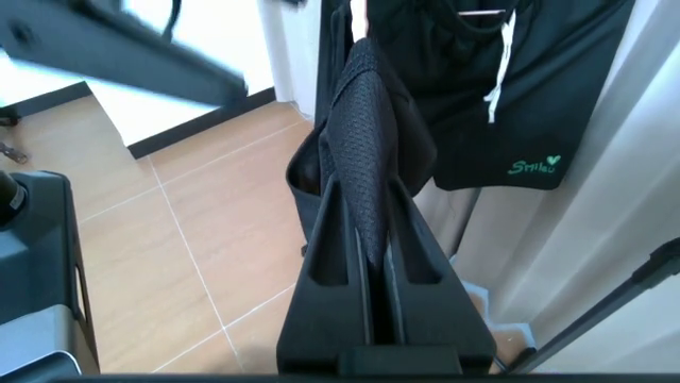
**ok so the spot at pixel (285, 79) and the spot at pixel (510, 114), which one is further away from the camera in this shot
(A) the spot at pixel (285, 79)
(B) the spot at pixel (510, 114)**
(A) the spot at pixel (285, 79)

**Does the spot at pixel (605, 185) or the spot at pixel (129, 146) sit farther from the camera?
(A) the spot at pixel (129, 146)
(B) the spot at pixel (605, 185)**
(A) the spot at pixel (129, 146)

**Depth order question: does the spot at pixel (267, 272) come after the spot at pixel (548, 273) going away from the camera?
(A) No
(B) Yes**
(B) Yes

